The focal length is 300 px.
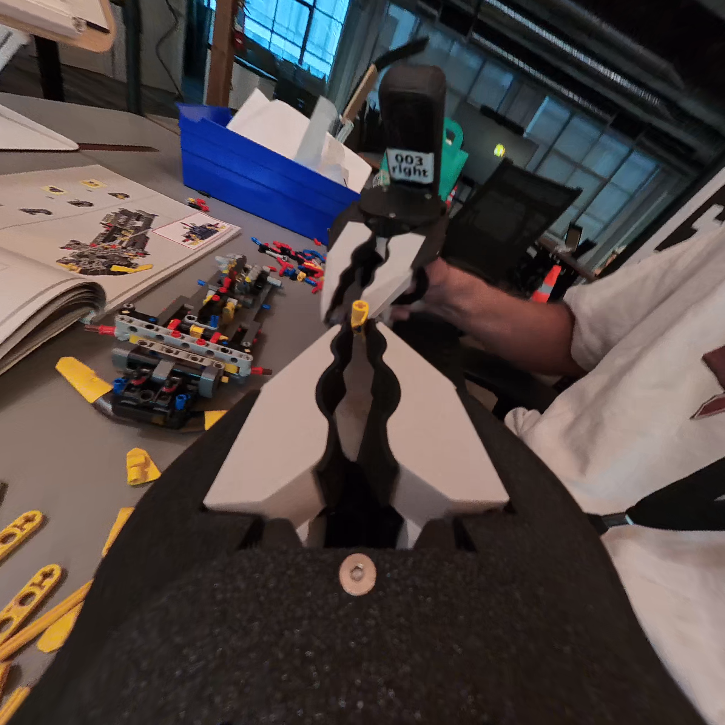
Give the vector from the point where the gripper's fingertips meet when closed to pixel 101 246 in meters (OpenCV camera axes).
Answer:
(-0.244, -0.094, 0.131)

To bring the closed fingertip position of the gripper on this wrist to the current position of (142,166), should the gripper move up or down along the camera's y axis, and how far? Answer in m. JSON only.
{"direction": "up", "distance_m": 0.288}

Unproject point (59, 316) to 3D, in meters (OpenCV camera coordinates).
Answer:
(-0.200, -0.030, 0.201)

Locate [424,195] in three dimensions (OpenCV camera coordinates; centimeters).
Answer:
(5.4, -14.6, 26.6)

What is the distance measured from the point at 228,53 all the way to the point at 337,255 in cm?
475.5

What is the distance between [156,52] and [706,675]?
21.182 ft

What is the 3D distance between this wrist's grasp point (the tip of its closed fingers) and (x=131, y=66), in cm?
87.3

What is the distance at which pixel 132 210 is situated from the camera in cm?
35.7

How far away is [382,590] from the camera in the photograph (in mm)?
48

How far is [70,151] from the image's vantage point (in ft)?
1.345

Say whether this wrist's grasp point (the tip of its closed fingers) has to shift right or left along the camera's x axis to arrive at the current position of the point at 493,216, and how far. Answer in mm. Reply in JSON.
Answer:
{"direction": "right", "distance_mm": 546}

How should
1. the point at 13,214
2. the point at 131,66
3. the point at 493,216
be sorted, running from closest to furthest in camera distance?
the point at 13,214, the point at 131,66, the point at 493,216

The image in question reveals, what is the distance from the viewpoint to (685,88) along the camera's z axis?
13.001 feet

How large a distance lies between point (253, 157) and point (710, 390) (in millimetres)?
576

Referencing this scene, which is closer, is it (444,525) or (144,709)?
(144,709)

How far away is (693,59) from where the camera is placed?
145.44 inches

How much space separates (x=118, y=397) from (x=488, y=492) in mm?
192

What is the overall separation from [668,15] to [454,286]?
5.919m

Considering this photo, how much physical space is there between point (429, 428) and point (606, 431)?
266 millimetres

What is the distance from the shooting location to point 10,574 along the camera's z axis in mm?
122

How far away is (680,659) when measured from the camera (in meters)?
0.163

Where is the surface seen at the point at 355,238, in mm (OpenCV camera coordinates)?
(-6, -99, 243)

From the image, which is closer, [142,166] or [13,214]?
[13,214]

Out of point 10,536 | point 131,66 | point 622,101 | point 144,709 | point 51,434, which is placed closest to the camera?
point 144,709

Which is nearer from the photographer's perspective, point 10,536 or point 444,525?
point 444,525

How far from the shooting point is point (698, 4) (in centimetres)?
321.0

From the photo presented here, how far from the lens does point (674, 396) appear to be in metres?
0.242
